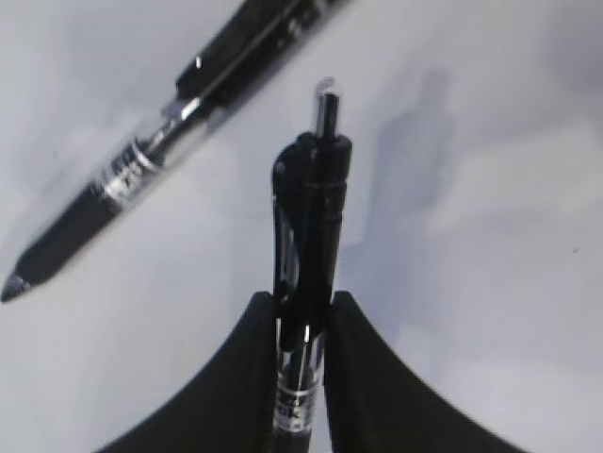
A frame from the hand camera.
What depth does the camera see the spot at pixel x=293, y=276 at (cm)? A rough figure will do. Reply in plain English. Answer: 10 cm from the camera.
What depth does the camera see the spot at pixel x=15, y=28 at (cm)? A rough figure will do. Reply in plain English. Answer: 12 cm from the camera.
What depth does the camera see the spot at pixel x=348, y=419 at (cm)? A rough figure will do. Reply in plain English. Answer: 8 cm from the camera.
What depth does the camera see the spot at pixel x=230, y=42 at (cm)? A rough figure will do. Reply in plain English. Answer: 11 cm from the camera.
What depth does the camera see the spot at pixel x=492, y=187 at (cm)? A rough figure will do. Reply in plain English. Answer: 13 cm from the camera.
